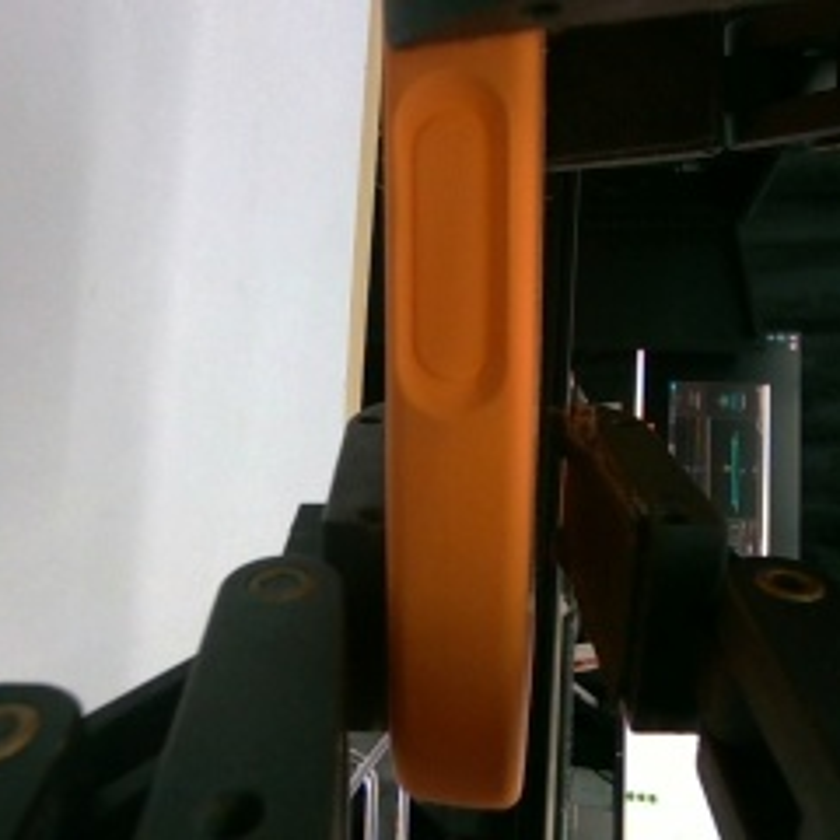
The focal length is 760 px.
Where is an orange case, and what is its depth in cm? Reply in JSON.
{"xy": [463, 85], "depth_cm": 5.4}
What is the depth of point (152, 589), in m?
0.264
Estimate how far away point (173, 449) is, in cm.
27.4
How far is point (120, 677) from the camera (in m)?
0.247
